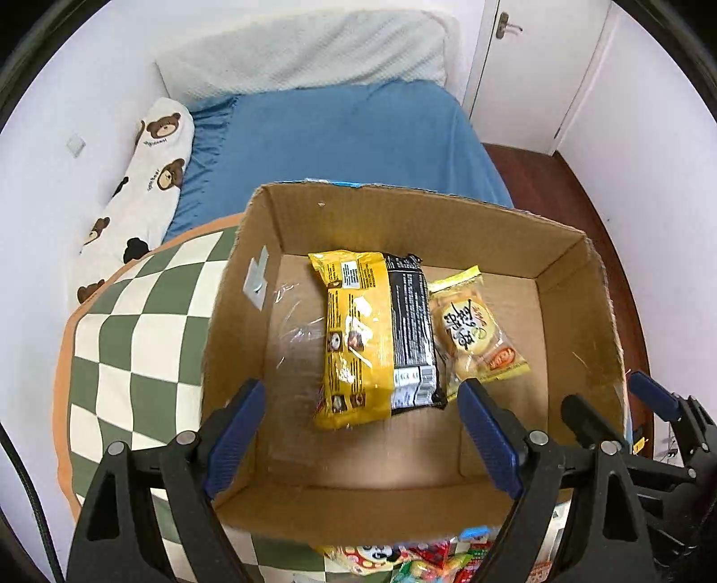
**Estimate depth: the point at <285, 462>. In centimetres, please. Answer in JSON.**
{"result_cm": 21.8}

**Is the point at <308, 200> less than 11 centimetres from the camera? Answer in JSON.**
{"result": false}

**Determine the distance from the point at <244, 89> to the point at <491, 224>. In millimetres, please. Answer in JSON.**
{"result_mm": 1534}

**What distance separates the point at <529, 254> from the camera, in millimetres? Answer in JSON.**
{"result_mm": 255}

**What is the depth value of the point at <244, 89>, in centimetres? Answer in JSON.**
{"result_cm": 105.4}

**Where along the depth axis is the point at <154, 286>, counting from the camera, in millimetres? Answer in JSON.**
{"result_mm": 267}

